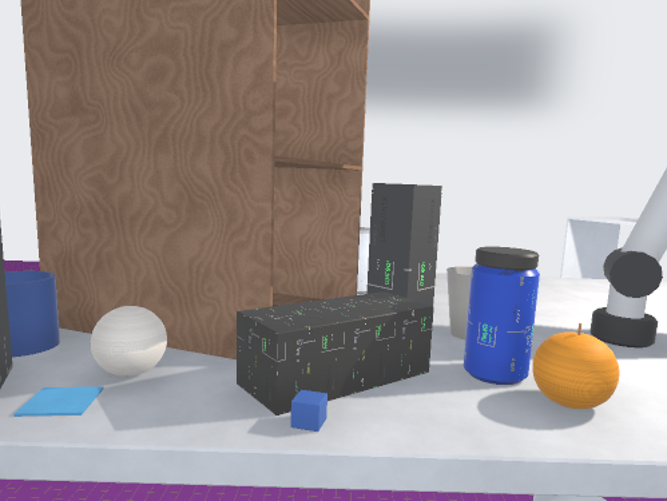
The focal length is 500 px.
Need depth of the box seen at (x=330, y=346) from the camera. In millimeters, please.
426 millimetres
Let me know the depth of the tile seen at (x=59, y=401). In millimeters, please.
414 millimetres
The spot at pixel (x=594, y=261) is how far from the box seen at (x=330, y=346)? In millimeters, please.
1228 millimetres
So how far away from us is the ball seen at (x=128, y=341) in this picture? In millimeters, please.
446 millimetres
I want to know how far the jar seen at (x=501, y=314) is from the camera. In millimeters, please.
466 millimetres
Is the spot at pixel (x=106, y=325) more in the foreground than the spot at pixel (x=594, y=261)? True or false?
true
What depth does the camera see the spot at pixel (x=524, y=257) at? In millimeters, please.
460 millimetres
In this image, which is closer: the spot at pixel (x=508, y=278) or the spot at pixel (x=312, y=283)?
the spot at pixel (x=508, y=278)
